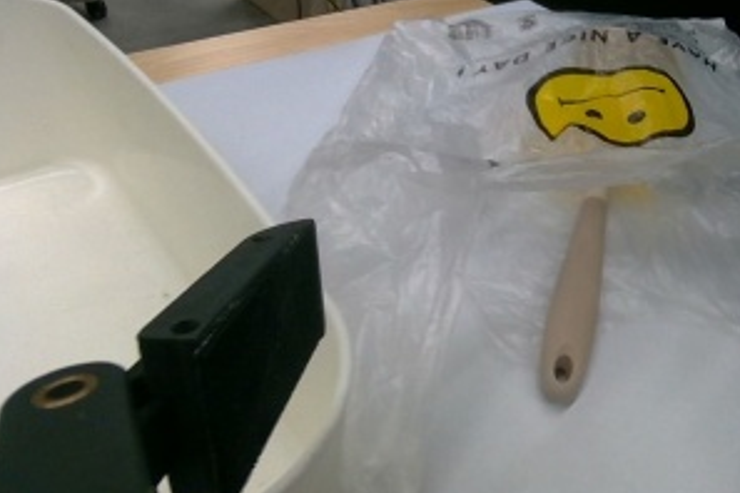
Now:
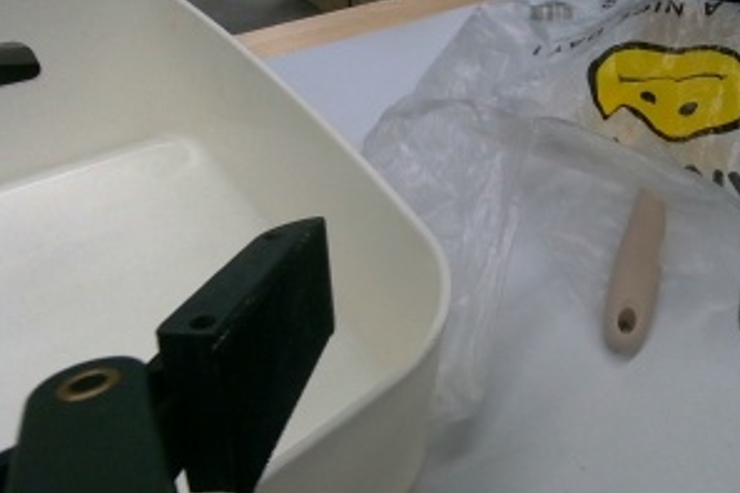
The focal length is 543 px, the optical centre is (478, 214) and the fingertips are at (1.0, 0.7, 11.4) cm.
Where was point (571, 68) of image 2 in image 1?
[508, 94]
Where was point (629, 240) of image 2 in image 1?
[565, 278]
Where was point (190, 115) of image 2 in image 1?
[92, 140]
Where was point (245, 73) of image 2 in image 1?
[140, 96]
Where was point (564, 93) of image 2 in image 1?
[505, 119]
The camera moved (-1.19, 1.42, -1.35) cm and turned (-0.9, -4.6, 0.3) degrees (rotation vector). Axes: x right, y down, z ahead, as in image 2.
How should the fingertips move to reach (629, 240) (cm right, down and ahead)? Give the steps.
Same point in image 1: (565, 278)
Lens distortion: small
With the camera's turn undone = (565, 278) rotated by (0.9, 4.6, -0.3) degrees = (611, 270)
Shift in y = 270 - 240 = 30 px
Pixels from centre = 270 - 214 = 56 px
Depth = (focal length * move down - pixels from centre * move ahead) / shift = (543 * 1.42 - 56 * (-1.35)) / 30 = (771.06 - (-75.6)) / 30 = 846.66 / 30 = 28.2 cm
Right of the camera = (x - centre x) * depth / focal length = (629 - 478) * 28.2 / 543 = 7.8 cm
Down from the camera = (y - centre y) * depth / focal length = (240 - 214) * 28.2 / 543 = 1.4 cm
Offset = (right, down, depth) - fingertips = (7.8, 1.4, 28.2) - (1.0, 0.7, 11.4) = (6.8, 0.7, 16.8) cm
Is that point where the fingertips would close? no
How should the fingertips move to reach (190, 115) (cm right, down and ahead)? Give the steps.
Same point in image 1: (92, 140)
Lens distortion: small
With the camera's turn undone = (92, 140) rotated by (0.9, 4.6, -0.3) degrees = (153, 137)
Shift in x = 153 - 190 = -37 px
Pixels from centre = 153 - 478 = -325 px
Depth = (focal length * move right - pixels from centre * move ahead) / shift = (543 * (-1.19) - (-325) * (-1.35)) / (-37) = (-646.17 - 438.75) / (-37) = -1084.92 / (-37) = 29.3 cm
Right of the camera = (x - centre x) * depth / focal length = (190 - 478) * 29.3 / 543 = -15.5 cm
Down from the camera = (y - centre y) * depth / focal length = (115 - 214) * 29.3 / 543 = -5.3 cm
Offset = (right, down, depth) - fingertips = (-15.5, -5.3, 29.3) - (1.0, 0.7, 11.4) = (-16.5, -6.0, 17.9) cm
Is that point where the fingertips would close? no
